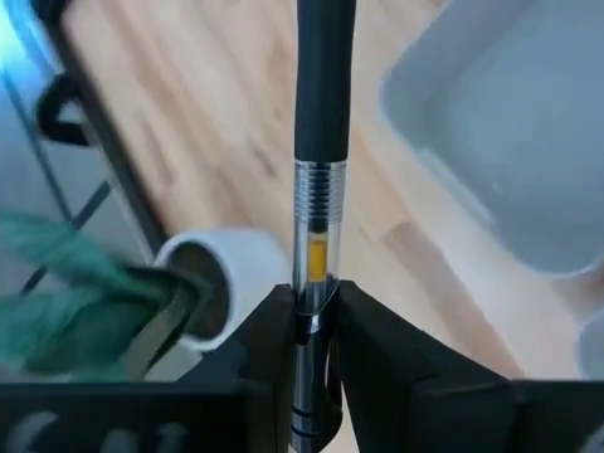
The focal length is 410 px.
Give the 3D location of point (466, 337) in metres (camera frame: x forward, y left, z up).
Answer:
(0.291, -0.114, -0.078)

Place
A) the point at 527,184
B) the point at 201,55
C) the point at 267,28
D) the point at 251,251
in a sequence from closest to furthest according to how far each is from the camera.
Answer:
the point at 527,184, the point at 251,251, the point at 267,28, the point at 201,55

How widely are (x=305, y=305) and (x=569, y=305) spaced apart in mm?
233

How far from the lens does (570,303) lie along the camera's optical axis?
0.259 m

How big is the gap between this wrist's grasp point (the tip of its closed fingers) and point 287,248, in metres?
0.253

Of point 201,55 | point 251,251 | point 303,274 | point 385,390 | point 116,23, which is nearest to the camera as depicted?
point 385,390

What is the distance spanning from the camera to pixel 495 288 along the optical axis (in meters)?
0.280

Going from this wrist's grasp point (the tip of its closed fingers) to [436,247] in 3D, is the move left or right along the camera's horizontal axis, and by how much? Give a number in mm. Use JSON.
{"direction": "right", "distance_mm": 92}

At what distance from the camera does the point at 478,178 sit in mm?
275

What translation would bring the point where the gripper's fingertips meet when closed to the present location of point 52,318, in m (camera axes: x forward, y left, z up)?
(0.131, 0.157, -0.037)

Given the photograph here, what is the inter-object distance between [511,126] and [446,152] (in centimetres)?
4.1

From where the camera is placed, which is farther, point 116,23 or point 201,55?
point 116,23

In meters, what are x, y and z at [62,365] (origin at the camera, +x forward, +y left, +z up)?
(0.198, 0.122, -0.071)

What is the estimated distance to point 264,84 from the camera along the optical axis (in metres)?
0.365

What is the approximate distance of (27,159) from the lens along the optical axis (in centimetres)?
223.5

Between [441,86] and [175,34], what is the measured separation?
0.285 m

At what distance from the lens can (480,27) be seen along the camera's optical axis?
0.246 meters

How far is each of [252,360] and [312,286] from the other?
0.105 ft

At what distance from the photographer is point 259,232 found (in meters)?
0.367

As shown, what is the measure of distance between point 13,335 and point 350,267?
23.6cm

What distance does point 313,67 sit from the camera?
0.076 m

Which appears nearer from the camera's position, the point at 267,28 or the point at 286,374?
the point at 286,374

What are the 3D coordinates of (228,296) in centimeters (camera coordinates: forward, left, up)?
(30.6, 5.6, -5.3)

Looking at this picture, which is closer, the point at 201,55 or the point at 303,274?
the point at 303,274

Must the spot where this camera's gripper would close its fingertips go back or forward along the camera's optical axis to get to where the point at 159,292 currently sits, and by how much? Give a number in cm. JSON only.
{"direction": "forward", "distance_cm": 14.6}

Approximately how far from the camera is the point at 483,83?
0.893 feet

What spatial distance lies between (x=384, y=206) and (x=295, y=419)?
23.2 cm
